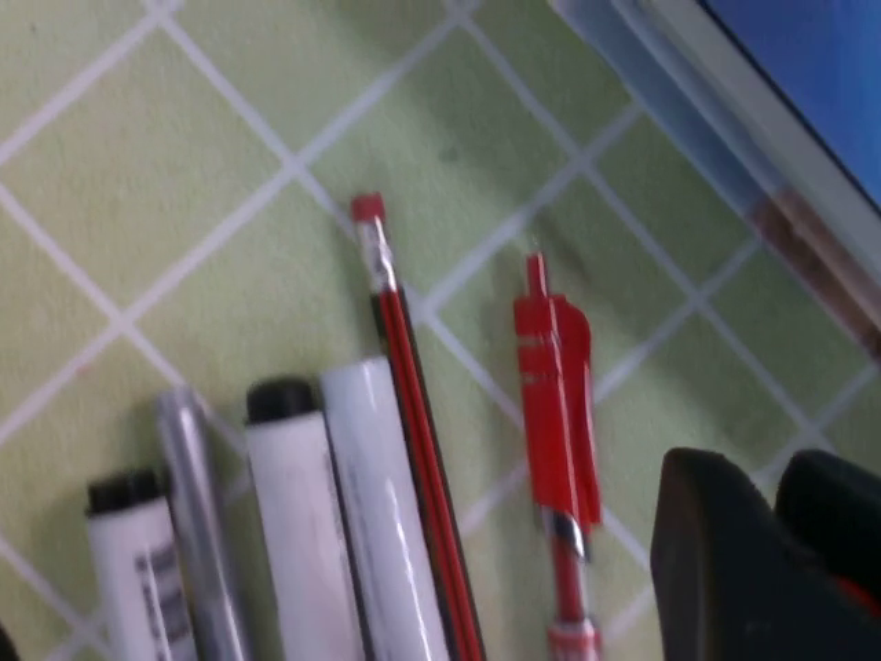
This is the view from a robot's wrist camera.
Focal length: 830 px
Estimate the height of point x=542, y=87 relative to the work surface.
approximately 0.0 cm

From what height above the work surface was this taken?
approximately 17.2 cm

